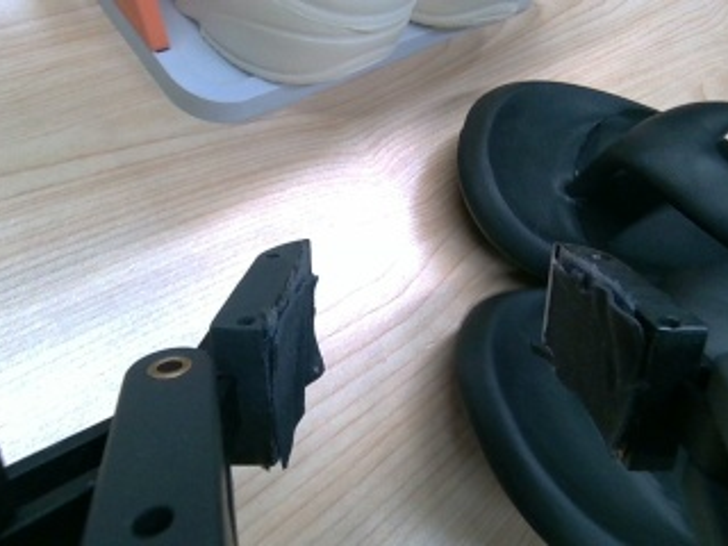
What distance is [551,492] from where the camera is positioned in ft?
0.48

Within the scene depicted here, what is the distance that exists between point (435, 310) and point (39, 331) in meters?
0.13

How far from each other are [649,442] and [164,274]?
0.479 feet

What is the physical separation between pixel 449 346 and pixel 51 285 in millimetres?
137

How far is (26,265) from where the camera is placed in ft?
0.51

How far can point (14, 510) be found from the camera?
0.06 metres

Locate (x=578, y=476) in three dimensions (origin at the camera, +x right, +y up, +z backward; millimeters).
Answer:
(67, -63, -150)

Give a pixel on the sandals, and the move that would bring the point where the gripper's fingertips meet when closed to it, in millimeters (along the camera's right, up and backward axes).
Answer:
(535,146), offset (66, 61, -115)

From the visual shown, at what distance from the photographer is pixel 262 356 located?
73 millimetres

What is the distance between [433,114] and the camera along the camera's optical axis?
23.6 centimetres

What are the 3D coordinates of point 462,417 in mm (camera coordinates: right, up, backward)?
(37, -54, -183)

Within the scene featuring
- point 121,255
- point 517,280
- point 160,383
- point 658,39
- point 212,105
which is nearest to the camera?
point 160,383

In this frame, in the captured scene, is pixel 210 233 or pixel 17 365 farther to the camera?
pixel 210 233

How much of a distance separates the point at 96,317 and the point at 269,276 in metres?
0.09

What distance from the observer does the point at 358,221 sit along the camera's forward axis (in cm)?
19.9

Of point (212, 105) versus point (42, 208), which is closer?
point (42, 208)

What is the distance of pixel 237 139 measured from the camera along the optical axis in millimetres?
195

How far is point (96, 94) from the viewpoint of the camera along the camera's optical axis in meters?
0.18
